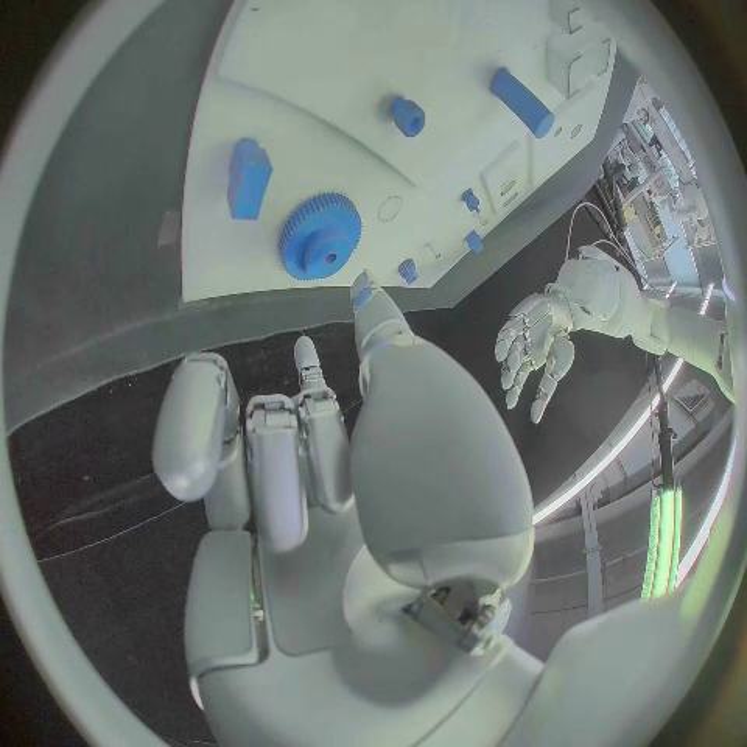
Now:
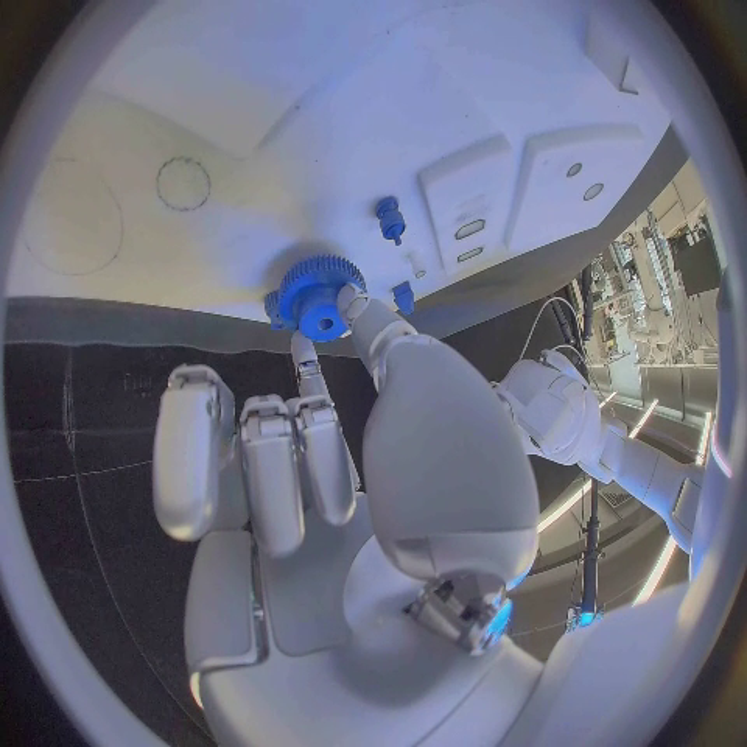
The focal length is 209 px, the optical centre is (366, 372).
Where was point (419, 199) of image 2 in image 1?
[481, 184]
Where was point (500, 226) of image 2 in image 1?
[524, 177]
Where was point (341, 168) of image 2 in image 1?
[451, 185]
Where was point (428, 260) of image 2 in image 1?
[486, 212]
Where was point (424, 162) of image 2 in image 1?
[483, 168]
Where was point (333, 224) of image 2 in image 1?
[443, 211]
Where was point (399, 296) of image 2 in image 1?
[470, 241]
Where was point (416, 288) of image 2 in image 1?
[480, 232]
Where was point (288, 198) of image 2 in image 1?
[428, 204]
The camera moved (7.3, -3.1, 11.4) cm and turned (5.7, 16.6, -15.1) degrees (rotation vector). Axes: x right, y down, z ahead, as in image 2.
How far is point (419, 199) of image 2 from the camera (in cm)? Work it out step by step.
In image 1: (481, 184)
Lens distortion: too large to triangulate
Estimated depth ≈ 10.7 cm
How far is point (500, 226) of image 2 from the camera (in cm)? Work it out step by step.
In image 1: (524, 177)
Lens distortion: too large to triangulate
Estimated depth ≈ 13.5 cm
